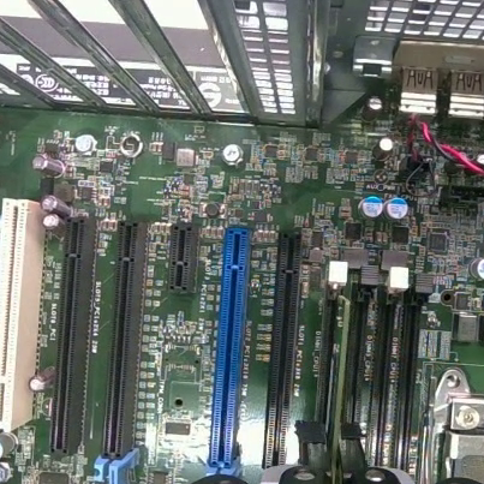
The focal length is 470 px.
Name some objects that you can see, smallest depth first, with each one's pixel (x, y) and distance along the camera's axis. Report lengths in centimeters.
- silver cylindrical capacitor: [52, 204]; 17.7 cm
- silver cylindrical capacitor: [46, 165]; 17.8 cm
- blue PCIe slot: [223, 458]; 18.0 cm
- silver cylindrical capacitor: [45, 378]; 18.0 cm
- black PCIe slot: [287, 288]; 18.1 cm
- black RAM slot: [184, 239]; 18.3 cm
- black PCIe slot: [131, 238]; 18.3 cm
- black PCIe slot: [79, 242]; 18.3 cm

